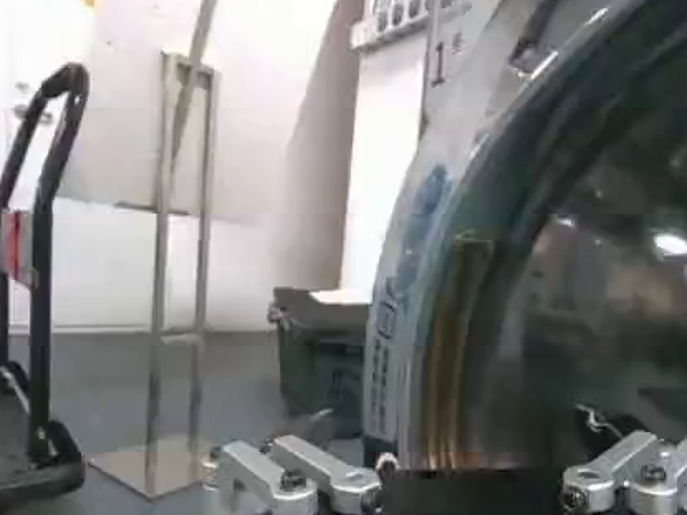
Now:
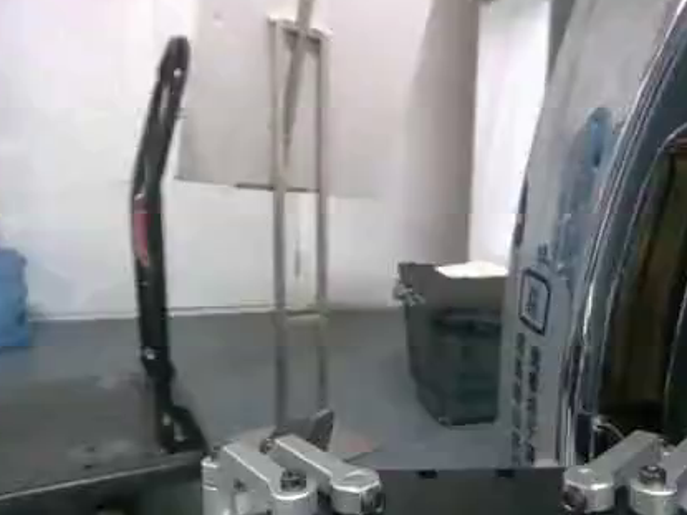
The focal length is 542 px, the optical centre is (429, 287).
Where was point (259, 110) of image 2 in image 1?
[145, 134]
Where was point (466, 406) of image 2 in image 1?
[335, 423]
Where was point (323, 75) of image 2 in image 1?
[212, 108]
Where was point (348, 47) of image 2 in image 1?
[238, 84]
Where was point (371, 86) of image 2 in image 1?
[258, 122]
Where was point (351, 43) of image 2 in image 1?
[241, 81]
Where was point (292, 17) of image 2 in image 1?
[185, 52]
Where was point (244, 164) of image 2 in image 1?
[126, 185]
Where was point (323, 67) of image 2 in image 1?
[212, 100]
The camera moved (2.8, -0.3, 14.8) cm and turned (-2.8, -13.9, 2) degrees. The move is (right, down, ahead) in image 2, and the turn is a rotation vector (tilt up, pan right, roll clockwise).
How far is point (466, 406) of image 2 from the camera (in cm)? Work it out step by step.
In image 1: (335, 423)
Lens distortion: small
Without the rotation = (335, 423) rotated by (2.8, 13.9, -2) degrees = (472, 395)
Disparity in y = 395 - 406 = -11 px
Pixels from centre = 395 - 287 = 108 px
Depth = (focal length * move down - pixels from centre * move ahead) / disparity = (542 * (-0.3) - 108 * 14.8) / (-11) = (-162.6 - 1598.4) / (-11) = -1761 / (-11) = 160.1 cm
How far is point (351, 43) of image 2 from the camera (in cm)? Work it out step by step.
In image 1: (241, 81)
Lens distortion: small
Without the rotation = (241, 81) rotated by (2.8, 13.9, -2) degrees = (370, 66)
Disparity in y = 66 - 43 = 23 px
Pixels from centre = 66 - 287 = -221 px
Depth = (focal length * move down - pixels from centre * move ahead) / disparity = (542 * (-0.3) - (-221) * 14.8) / 23 = (-162.6 - (-3270.8)) / 23 = 3108.2 / 23 = 135.1 cm
